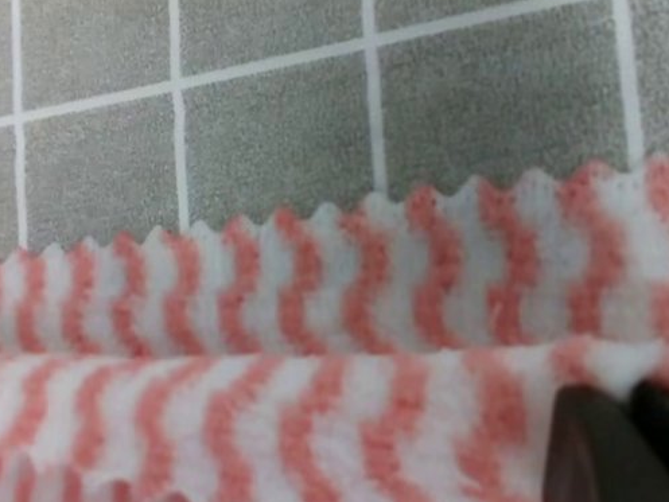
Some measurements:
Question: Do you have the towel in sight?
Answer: Yes.

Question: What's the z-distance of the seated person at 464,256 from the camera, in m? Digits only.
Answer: No seated person visible.

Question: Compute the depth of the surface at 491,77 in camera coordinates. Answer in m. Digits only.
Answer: 0.160

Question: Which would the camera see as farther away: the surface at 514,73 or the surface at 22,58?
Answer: surface at 22,58

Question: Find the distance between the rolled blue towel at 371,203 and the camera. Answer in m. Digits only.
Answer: Not in view.

